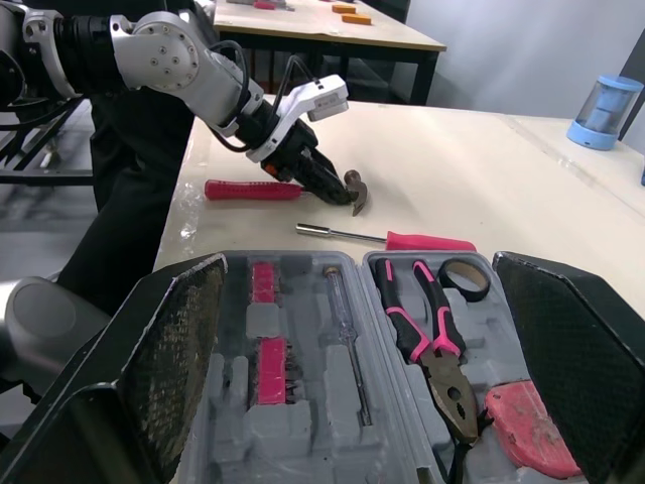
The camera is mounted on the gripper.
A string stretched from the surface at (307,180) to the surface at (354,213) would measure 6.3 centimetres.
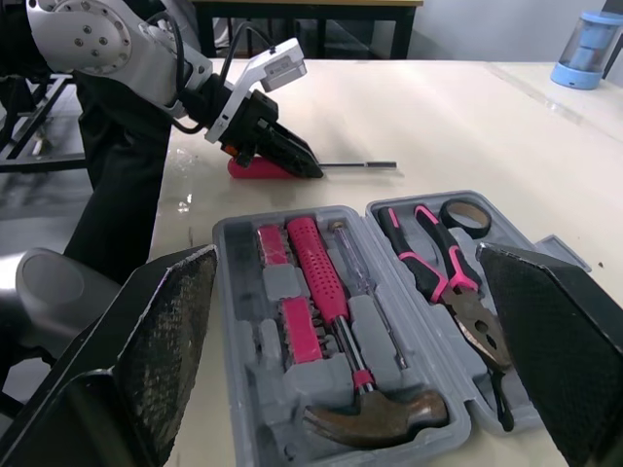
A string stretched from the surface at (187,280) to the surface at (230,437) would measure 16.6 centimetres.
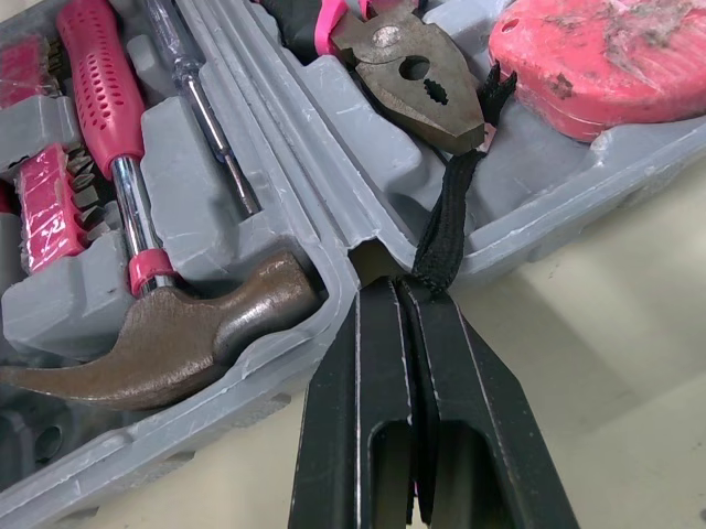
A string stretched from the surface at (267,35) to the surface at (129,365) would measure 10.4 centimetres.
